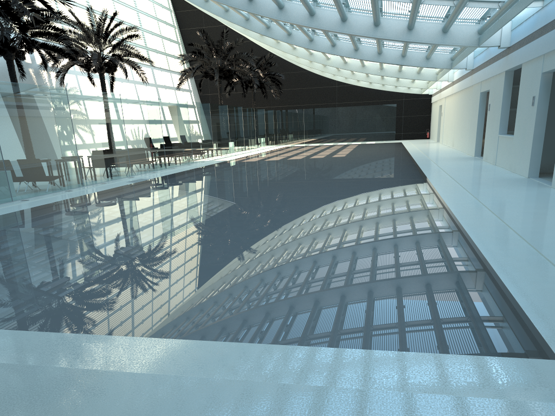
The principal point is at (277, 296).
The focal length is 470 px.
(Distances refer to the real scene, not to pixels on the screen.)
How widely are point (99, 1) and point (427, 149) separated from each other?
20.6 metres

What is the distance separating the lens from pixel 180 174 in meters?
16.9

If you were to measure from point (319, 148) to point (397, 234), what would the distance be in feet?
85.4

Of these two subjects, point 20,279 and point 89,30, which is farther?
point 89,30

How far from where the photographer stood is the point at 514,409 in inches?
93.2

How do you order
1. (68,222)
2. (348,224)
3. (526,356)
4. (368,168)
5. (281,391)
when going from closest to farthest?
(281,391) → (526,356) → (348,224) → (68,222) → (368,168)

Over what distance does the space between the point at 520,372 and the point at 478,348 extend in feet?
1.22

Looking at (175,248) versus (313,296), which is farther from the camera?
(175,248)

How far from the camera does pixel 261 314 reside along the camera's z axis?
3.85 metres

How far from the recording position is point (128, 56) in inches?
859

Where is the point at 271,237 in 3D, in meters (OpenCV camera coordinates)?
(-0.09, -0.81, 6.52)

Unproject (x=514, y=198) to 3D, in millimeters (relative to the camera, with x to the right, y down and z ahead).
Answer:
(4234, -1744, 8457)

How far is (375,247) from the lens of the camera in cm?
576

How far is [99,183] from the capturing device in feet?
47.7

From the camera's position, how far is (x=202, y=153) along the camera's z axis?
74.4 feet

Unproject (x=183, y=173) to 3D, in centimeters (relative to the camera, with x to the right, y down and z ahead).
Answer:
(-345, -451, 1734)

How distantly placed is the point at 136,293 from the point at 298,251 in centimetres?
209

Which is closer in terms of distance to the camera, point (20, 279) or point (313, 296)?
point (313, 296)

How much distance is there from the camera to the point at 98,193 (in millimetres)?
12468

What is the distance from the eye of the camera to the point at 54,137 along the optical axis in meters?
12.5

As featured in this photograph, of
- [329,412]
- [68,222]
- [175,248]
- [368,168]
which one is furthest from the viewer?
[368,168]

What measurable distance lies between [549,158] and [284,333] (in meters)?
11.4

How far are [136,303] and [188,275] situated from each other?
857 millimetres
